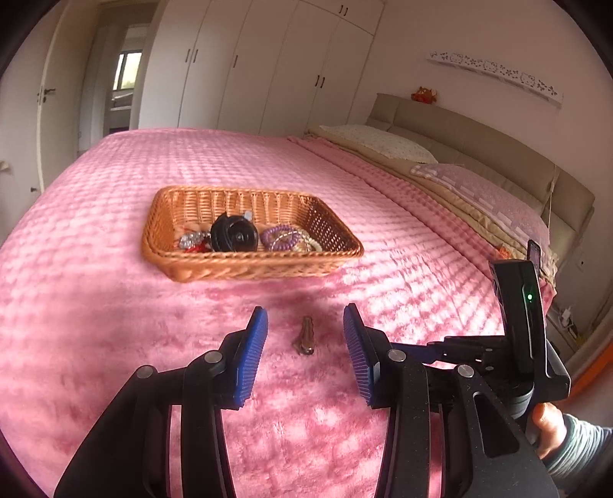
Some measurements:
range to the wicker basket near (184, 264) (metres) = 0.211
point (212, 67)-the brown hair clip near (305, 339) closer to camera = brown hair clip near (305, 339)
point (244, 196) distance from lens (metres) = 0.386
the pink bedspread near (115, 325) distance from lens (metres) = 0.175
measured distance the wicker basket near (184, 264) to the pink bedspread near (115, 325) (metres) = 0.106
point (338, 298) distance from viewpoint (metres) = 0.318
